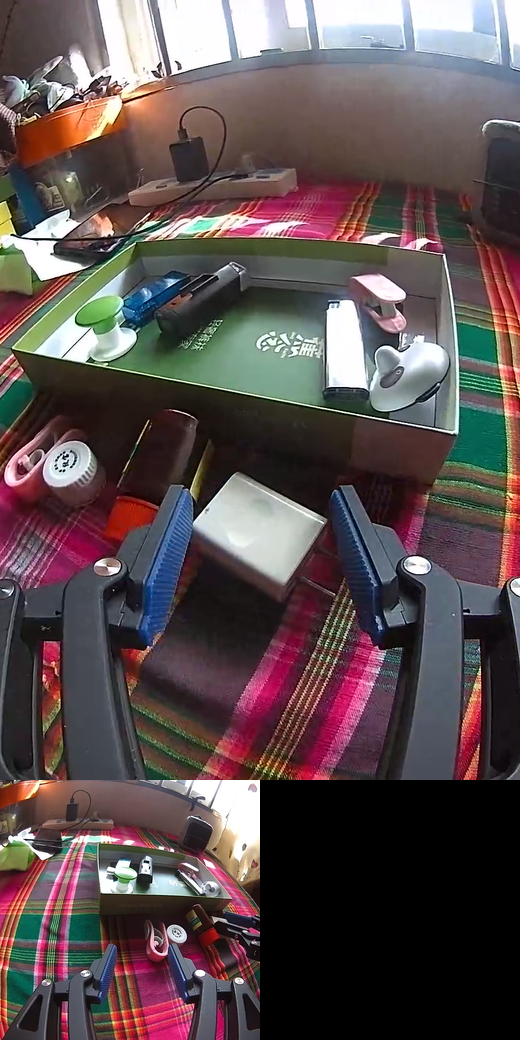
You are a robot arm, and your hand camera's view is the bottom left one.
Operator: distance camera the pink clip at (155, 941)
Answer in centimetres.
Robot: ~14.3cm.
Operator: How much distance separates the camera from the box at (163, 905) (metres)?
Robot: ~0.180m.
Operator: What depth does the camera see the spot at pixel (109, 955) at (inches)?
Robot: ~3.9in.
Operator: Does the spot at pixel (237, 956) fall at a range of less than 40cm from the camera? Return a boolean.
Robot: True
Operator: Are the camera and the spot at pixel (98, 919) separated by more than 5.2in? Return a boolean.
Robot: True
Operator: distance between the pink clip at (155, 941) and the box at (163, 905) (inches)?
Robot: ~2.2in.
